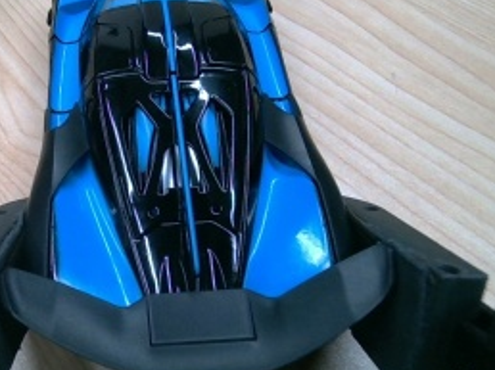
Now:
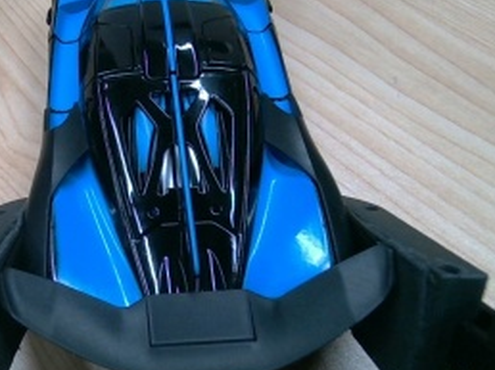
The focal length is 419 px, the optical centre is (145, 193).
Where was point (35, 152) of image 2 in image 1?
[36, 150]
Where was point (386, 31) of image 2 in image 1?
[384, 28]
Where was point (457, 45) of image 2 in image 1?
[455, 40]
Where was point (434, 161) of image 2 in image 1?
[432, 156]
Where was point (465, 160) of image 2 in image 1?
[463, 154]
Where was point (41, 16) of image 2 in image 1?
[41, 14]
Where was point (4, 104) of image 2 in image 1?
[6, 101]
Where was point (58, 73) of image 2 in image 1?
[59, 69]
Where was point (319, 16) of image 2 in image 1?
[318, 13]
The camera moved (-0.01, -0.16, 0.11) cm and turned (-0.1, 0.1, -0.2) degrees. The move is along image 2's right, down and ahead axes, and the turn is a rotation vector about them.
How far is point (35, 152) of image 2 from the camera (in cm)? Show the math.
Same point in image 1: (36, 150)
Lens distortion: small
With the camera's turn undone = (36, 150) rotated by (0.1, -0.1, 0.2) degrees = (35, 149)
Shift in y = 149 - 152 = -3 px, too small to triangulate
Depth by eye: about 12.9 cm
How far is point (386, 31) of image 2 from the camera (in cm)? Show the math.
Same point in image 1: (384, 28)
Lens distortion: small
With the camera's turn undone = (384, 28) rotated by (0.1, -0.1, 0.2) degrees = (384, 28)
Shift in y = 28 - 31 = -3 px, too small to triangulate
Depth by eye: about 15.4 cm
